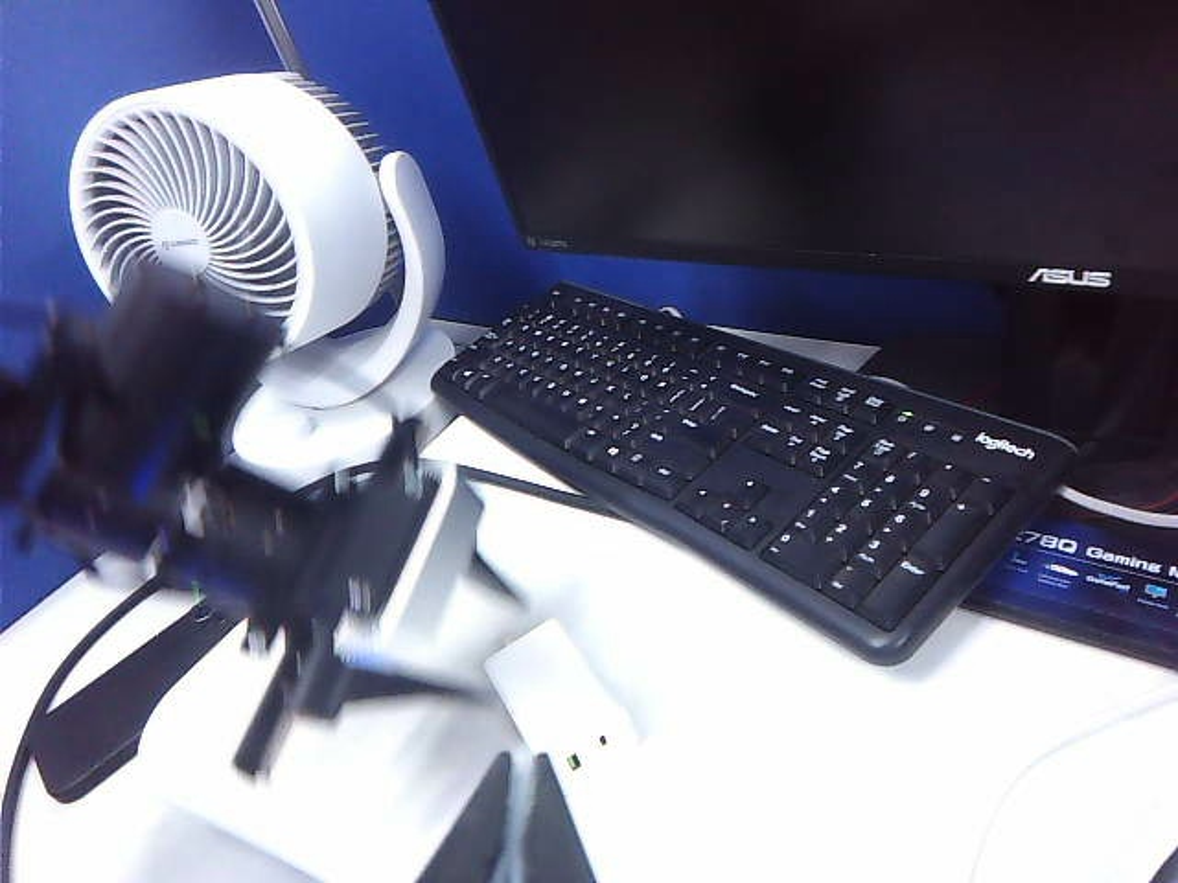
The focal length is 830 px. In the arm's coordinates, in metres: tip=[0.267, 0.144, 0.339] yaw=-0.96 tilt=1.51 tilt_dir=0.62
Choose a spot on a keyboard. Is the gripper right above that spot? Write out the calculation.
Keyboard: at (860, 497)
Spot straight below the gripper: below the image
Gap right in the image ≈ 0.087 m
Gap up in the image ≈ 0.282 m
Image right, in the arm's axes = (cos(yaw), sin(yaw)) = (cos(-0.96), sin(-0.96)) = (0.574, -0.819)
Image up, in the arm's axes = (-sin(yaw), cos(yaw)) = (0.819, 0.574)
Move = gap right × image right + gap up × image up = 0.087 × (0.574, -0.819) + 0.282 × (0.819, 0.574) = (0.281, 0.091) m
Target = tip + move = (0.267, 0.144) + (0.281, 0.091) = (0.548, 0.235) m
Distance to move = √(0.281² + 0.091²) = 0.295 m
Lined up (within 0.02 m)? 0.295 ≥ 0.02, so no
